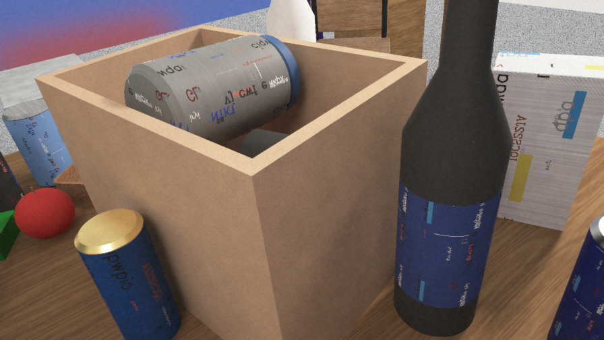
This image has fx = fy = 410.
**What's the range from the camera to the box @ <547, 131>? Roughly is fine. Reply in plain English.**
Along the camera's viewing axis, the box @ <547, 131> is 16 inches out.

**Where along the depth axis is the can @ <38, 140>, counting from the camera? Roughly is fine. Reply in plain English.**
Measured from the camera, the can @ <38, 140> is 23 inches away.

**Report the depth value at the jar @ <218, 87>. Roughly is fine. Reply in plain English.**
The camera is separated from the jar @ <218, 87> by 13 inches.

**How far is the point at <187, 46> from me, looking through this camera? Roughly is fine. Reply in plain English.**
The distance from the camera to the point at <187, 46> is 19 inches.

**distance from camera to the point at <491, 215>? Roughly is fine. Reply in plain English.**
The point at <491, 215> lies at roughly 12 inches from the camera.

**Between the point at <191, 264> and the point at <572, 172>, which is further from where the shot was taken? Reply in plain English.**
Of the pair the point at <572, 172> and the point at <191, 264>, the one farther out is the point at <572, 172>.

